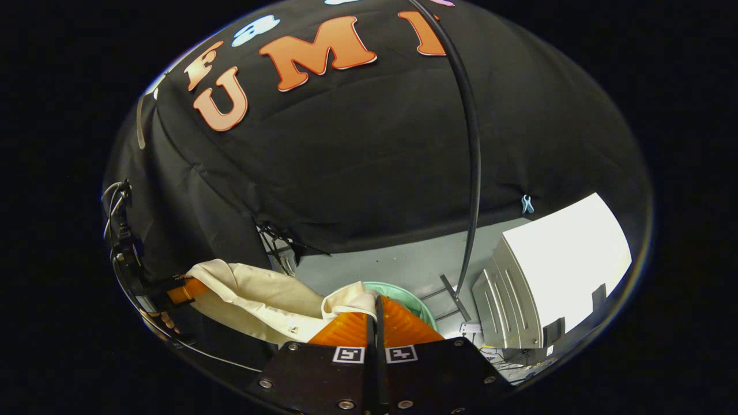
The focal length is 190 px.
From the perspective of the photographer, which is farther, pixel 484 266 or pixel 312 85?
pixel 484 266

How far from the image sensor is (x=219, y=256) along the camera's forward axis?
73.8 centimetres

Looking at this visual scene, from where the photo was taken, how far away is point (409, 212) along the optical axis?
102.9 centimetres

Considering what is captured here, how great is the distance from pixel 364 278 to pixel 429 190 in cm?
72.7

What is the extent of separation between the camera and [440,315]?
81.1 centimetres

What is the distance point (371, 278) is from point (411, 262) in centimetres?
28.3

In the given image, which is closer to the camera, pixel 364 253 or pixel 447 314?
pixel 447 314

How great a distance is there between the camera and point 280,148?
68.7 centimetres

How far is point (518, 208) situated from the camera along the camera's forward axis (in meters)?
1.010

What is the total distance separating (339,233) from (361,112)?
0.810 meters

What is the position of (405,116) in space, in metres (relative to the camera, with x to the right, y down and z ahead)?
(0.134, -0.421, 0.619)

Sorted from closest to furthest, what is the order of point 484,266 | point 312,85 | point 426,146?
point 312,85 → point 426,146 → point 484,266

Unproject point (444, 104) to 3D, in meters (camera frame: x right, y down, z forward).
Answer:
(0.295, -0.483, 0.573)

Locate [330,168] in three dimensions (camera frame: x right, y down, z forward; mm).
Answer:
(-181, -218, 788)

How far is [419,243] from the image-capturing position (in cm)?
120.2

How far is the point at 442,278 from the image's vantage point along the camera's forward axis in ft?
3.153

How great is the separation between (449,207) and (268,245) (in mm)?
1169

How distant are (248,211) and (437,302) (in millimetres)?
1231

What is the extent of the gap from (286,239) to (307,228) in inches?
7.18

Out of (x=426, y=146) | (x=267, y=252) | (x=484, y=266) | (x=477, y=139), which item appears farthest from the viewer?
(x=267, y=252)

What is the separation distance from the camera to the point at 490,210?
105.5 centimetres

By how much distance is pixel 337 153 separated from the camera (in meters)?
0.733

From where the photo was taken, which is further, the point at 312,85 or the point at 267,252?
the point at 267,252
